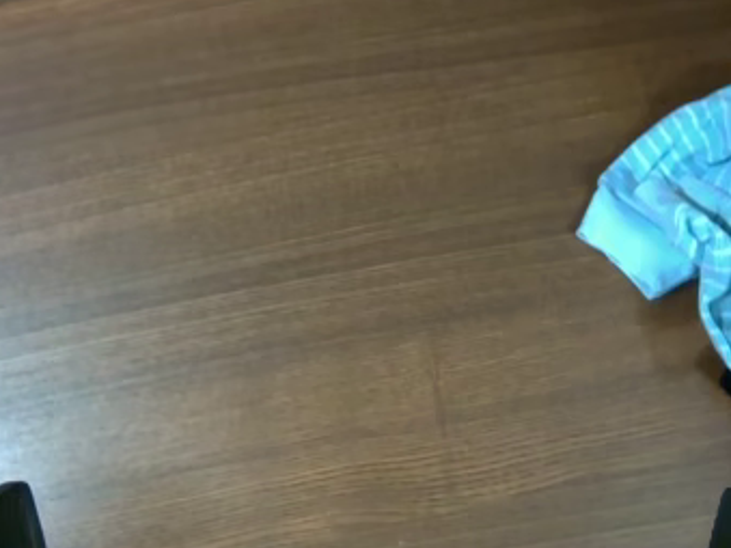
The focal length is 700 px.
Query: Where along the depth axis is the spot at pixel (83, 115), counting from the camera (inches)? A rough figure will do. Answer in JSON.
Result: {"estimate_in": 18}
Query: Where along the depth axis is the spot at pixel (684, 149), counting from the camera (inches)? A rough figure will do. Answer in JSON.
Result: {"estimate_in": 16}
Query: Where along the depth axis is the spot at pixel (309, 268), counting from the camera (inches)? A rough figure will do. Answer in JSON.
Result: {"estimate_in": 17}
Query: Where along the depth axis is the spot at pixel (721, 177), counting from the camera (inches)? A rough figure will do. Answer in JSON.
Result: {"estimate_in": 16}
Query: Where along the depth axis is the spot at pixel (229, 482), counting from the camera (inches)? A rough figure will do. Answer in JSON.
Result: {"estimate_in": 16}
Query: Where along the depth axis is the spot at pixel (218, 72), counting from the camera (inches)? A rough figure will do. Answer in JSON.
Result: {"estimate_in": 18}
